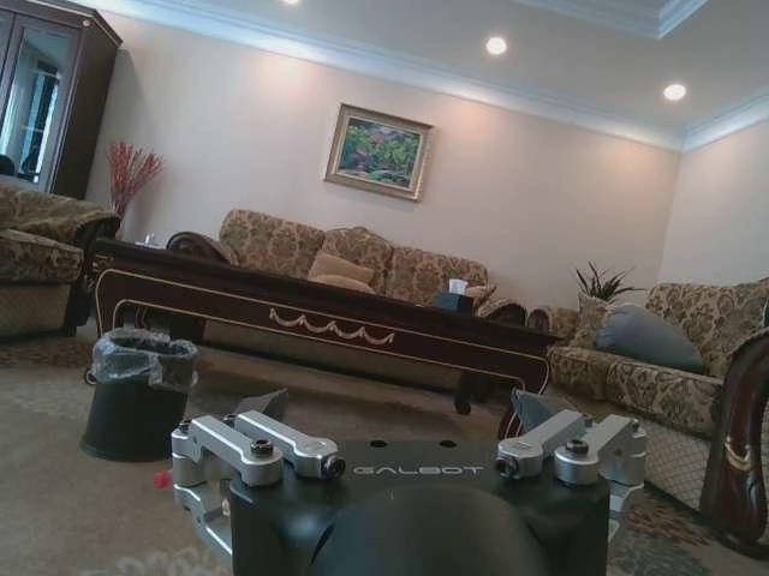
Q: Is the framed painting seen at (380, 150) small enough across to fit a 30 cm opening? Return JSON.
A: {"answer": false}
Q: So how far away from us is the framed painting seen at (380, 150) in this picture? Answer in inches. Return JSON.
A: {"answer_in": 154.3}
